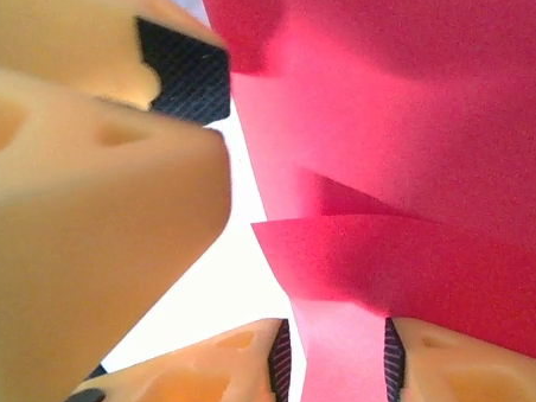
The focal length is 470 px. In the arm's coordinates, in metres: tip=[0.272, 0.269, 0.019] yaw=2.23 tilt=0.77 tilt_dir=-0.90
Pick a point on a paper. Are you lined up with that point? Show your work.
Paper: pixel (490, 52)
Going straight down, the gripper lands at: (362, 320)
Error right in the image ≈ 0.020 m
Error up in the image ≈ 0.060 m
Image right, in the arm's axes = (cos(yaw), sin(yaw)) = (cos(2.23), sin(2.23)) = (-0.612, 0.790)
Image up, in the arm's axes = (-sin(yaw), cos(yaw)) = (-0.790, -0.612)
Move = error right × image right + error up × image up = 0.020 × (-0.612, 0.790) + 0.060 × (-0.790, -0.612) = (-0.060, -0.021) m
Goal = tip + move = (0.272, 0.269) + (-0.060, -0.021) = (0.212, 0.248) m
Length of the move = √((-0.060)² + (-0.021)²) = 0.064 m
Lined up (within 0.02 m)? 0.064 ≥ 0.02, so no
